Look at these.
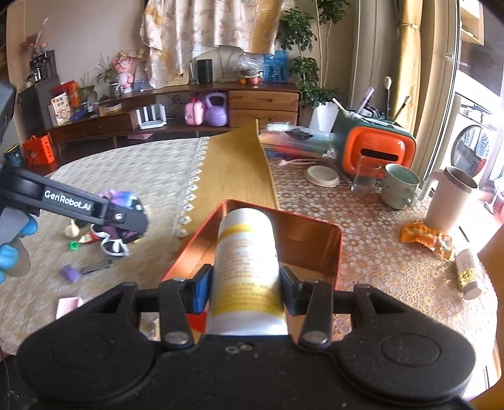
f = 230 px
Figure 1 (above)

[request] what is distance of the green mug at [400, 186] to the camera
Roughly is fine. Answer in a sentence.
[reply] Relative to the camera, the green mug at [400, 186] sits at a depth of 41 centimeters.
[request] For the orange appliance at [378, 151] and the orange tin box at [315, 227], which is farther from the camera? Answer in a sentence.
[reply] Comparing the orange tin box at [315, 227] and the orange appliance at [378, 151], the more distant object is the orange appliance.
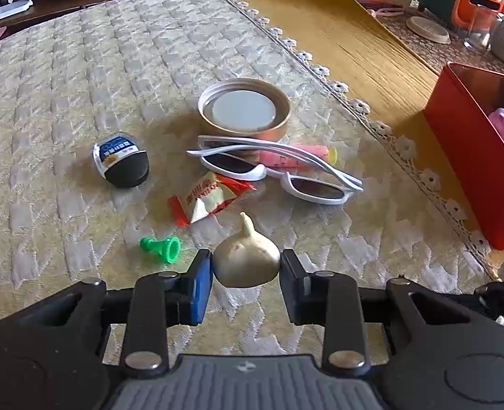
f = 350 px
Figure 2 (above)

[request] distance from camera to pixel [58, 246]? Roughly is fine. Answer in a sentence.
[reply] The depth of pixel [58, 246] is 22 centimeters.
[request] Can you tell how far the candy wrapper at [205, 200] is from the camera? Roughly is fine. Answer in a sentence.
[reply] The candy wrapper at [205, 200] sits 23 centimeters from the camera.
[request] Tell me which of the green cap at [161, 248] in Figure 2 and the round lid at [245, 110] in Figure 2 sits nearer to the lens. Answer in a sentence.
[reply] When the green cap at [161, 248] in Figure 2 and the round lid at [245, 110] in Figure 2 are compared by distance to the camera, the closer is the green cap.
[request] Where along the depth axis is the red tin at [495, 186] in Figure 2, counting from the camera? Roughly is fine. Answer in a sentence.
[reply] The camera's distance to the red tin at [495, 186] in Figure 2 comes out to 23 centimeters.
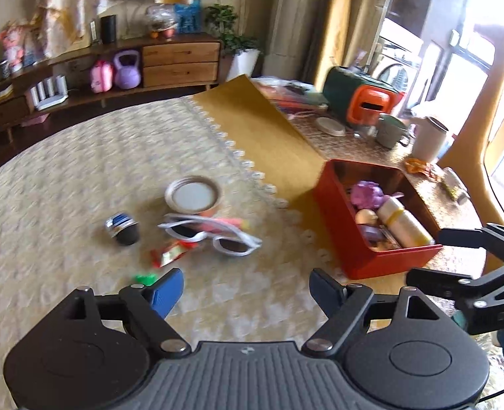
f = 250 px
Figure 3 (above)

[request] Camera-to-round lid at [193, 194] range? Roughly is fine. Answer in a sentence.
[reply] The camera depth at the round lid at [193, 194] is 35 centimeters.
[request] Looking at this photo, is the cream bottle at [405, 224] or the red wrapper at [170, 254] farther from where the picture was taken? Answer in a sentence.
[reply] Checking the cream bottle at [405, 224] against the red wrapper at [170, 254], the farther from the camera turns out to be the cream bottle.
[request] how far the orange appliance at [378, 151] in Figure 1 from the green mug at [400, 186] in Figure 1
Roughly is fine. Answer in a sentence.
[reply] As the crow flies, the orange appliance at [378, 151] in Figure 1 to the green mug at [400, 186] in Figure 1 is 11 centimeters.
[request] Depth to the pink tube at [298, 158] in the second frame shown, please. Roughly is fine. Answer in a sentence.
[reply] The camera depth at the pink tube at [298, 158] in the second frame shown is 25 centimeters.
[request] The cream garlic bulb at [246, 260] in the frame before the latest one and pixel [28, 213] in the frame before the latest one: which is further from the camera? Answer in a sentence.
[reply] As for the cream garlic bulb at [246, 260] in the frame before the latest one and pixel [28, 213] in the frame before the latest one, the farther away is pixel [28, 213] in the frame before the latest one.
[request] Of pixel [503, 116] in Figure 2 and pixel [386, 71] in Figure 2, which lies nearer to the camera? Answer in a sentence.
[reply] Looking at pixel [503, 116] in Figure 2 and pixel [386, 71] in Figure 2, the camera sits closer to pixel [503, 116] in Figure 2.
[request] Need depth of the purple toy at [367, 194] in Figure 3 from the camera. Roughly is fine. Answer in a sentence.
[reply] Seen from the camera, the purple toy at [367, 194] in Figure 3 lies at a depth of 37 centimeters.
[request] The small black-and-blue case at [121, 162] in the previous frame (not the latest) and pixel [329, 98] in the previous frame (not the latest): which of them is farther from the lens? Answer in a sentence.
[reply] Depth comparison of the small black-and-blue case at [121, 162] in the previous frame (not the latest) and pixel [329, 98] in the previous frame (not the latest): the farther is pixel [329, 98] in the previous frame (not the latest).
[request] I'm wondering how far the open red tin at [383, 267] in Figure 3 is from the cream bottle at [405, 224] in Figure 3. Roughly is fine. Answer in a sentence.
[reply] The distance from the cream bottle at [405, 224] in Figure 3 to the open red tin at [383, 267] in Figure 3 is 9 centimeters.
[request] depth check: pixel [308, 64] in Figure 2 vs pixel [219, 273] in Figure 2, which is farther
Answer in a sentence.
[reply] Between pixel [219, 273] in Figure 2 and pixel [308, 64] in Figure 2, the one that lies farther from the camera is pixel [308, 64] in Figure 2.
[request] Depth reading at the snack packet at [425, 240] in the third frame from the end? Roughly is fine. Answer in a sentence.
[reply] Measured from the camera, the snack packet at [425, 240] in the third frame from the end is 35 centimeters away.
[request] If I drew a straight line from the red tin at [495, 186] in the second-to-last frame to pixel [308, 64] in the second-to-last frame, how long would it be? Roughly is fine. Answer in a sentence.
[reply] The actual distance between the red tin at [495, 186] in the second-to-last frame and pixel [308, 64] in the second-to-last frame is close to 25 centimeters.
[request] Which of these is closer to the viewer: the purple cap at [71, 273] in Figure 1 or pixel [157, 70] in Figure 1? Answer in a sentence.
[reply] Comparing the purple cap at [71, 273] in Figure 1 and pixel [157, 70] in Figure 1, the smaller distance from the camera belongs to the purple cap at [71, 273] in Figure 1.
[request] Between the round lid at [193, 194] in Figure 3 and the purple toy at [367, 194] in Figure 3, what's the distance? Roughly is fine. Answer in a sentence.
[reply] The distance of the round lid at [193, 194] in Figure 3 from the purple toy at [367, 194] in Figure 3 is about 27 centimeters.
